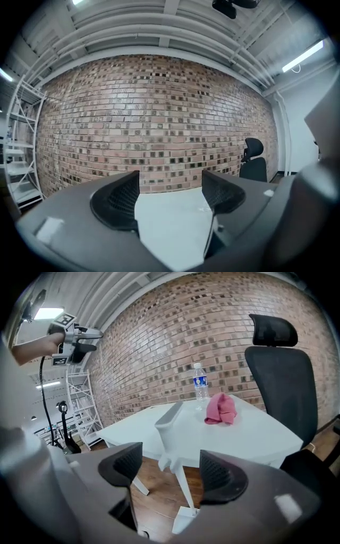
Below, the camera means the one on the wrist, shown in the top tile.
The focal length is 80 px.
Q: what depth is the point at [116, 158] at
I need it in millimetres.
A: 559 mm
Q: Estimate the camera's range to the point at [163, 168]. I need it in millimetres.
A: 624 mm
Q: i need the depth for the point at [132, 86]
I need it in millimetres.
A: 672 mm
